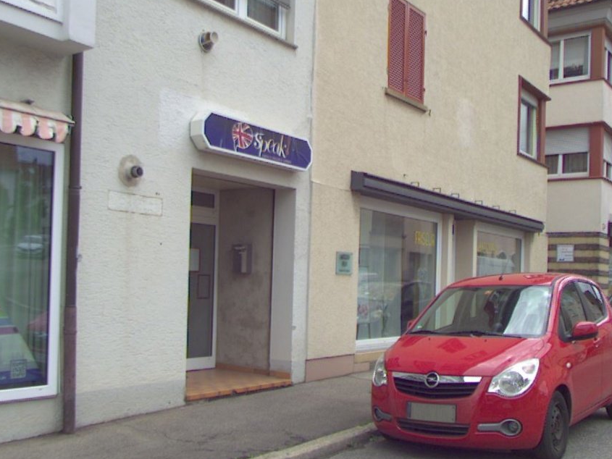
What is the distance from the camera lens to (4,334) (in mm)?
5852

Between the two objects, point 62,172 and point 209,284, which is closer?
point 62,172

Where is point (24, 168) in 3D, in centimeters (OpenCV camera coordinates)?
(-248, -52, 624)

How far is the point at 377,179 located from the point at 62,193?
5.21 m

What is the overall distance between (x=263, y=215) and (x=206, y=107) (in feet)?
7.16

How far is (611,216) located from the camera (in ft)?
73.7

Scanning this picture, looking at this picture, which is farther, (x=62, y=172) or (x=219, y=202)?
(x=219, y=202)

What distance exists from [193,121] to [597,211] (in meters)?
17.5

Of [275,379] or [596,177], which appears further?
[596,177]

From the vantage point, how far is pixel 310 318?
9.42m

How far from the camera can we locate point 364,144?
10599mm

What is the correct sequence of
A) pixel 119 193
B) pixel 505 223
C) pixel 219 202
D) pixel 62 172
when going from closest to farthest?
pixel 62 172
pixel 119 193
pixel 219 202
pixel 505 223

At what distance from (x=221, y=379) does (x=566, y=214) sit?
1675 cm

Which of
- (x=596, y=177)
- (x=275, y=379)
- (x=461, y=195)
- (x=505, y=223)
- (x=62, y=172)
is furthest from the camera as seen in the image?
(x=596, y=177)

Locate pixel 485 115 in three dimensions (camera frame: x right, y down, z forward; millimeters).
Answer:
(3482, -2127, 14397)

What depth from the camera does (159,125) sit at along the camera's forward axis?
24.0 feet

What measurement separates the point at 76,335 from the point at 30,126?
1.78 m

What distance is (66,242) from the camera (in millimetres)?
6322

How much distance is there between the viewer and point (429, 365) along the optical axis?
20.1 ft

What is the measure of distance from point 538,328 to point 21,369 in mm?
4552

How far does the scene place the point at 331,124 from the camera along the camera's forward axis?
9.89 meters

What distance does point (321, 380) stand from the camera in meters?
9.37

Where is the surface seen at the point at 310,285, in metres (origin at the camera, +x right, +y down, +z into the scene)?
(0.04, 0.71, 9.43)
